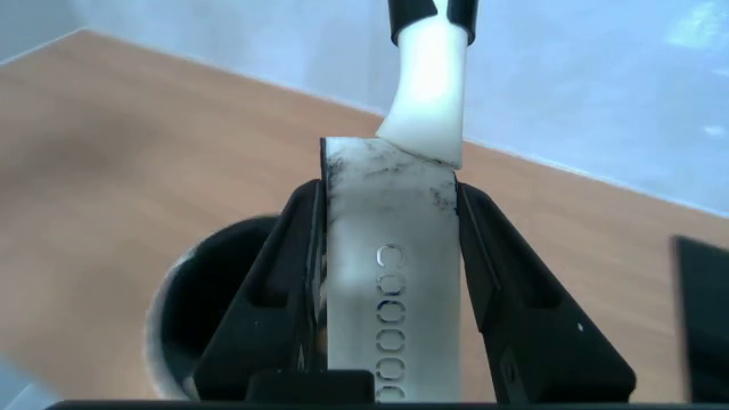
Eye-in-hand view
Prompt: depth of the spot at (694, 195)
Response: 21.9 inches

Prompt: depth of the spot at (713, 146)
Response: 19.7 inches

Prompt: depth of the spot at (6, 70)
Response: 31.4 inches

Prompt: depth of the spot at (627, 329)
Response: 18.4 inches

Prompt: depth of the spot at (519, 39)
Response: 20.3 inches

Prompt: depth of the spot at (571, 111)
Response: 21.7 inches

